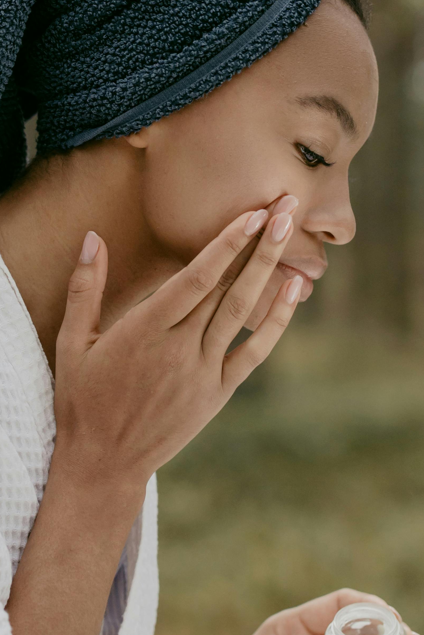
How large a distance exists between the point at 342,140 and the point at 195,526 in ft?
14.8

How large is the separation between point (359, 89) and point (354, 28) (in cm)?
9

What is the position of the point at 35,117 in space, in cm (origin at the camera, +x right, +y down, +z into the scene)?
(-27, -30, 147)

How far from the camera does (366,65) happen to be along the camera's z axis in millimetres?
1261

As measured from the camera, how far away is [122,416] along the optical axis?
1.12 m

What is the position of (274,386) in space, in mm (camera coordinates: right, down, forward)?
(512, 568, 8136)

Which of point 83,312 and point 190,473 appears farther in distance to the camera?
point 190,473

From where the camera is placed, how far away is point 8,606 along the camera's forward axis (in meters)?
1.05

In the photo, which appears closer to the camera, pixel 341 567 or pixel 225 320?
pixel 225 320

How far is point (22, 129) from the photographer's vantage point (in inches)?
56.6

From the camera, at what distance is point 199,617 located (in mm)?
4477

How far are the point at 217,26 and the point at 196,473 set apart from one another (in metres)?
5.30

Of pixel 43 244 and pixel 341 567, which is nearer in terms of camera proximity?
pixel 43 244

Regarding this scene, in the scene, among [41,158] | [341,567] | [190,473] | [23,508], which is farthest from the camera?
[190,473]

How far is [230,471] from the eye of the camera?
20.8ft

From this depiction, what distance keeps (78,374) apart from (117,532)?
0.18 meters

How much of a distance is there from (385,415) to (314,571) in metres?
3.33

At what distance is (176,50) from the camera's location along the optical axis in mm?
1197

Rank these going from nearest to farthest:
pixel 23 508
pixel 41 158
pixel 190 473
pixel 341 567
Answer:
pixel 23 508, pixel 41 158, pixel 341 567, pixel 190 473

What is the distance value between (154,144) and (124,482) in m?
0.43

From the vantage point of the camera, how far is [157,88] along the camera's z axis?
47.6 inches

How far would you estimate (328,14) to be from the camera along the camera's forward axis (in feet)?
4.10

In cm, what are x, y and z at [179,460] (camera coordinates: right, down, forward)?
(-21, 95, 660)
